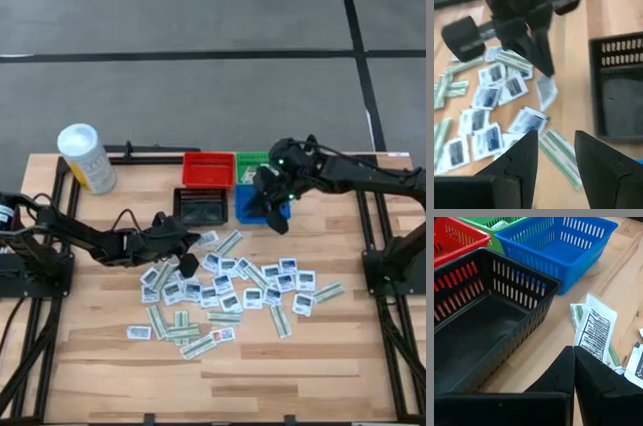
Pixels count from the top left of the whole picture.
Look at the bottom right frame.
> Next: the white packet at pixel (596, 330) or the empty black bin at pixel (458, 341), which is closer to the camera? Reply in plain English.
Pretty sure it's the white packet.
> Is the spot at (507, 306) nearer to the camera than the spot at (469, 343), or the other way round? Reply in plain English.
Looks like the spot at (469, 343).
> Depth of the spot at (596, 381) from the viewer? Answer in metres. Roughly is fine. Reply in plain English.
That's 0.06 meters.
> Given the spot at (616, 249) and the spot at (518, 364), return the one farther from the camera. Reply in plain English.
The spot at (616, 249) is farther.
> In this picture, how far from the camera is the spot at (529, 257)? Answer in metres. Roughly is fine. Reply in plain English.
It's about 0.22 meters away.
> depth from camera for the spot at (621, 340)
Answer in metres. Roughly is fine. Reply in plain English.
The depth is 0.20 meters.
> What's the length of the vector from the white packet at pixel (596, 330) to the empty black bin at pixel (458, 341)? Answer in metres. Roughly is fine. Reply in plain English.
Around 0.14 meters.
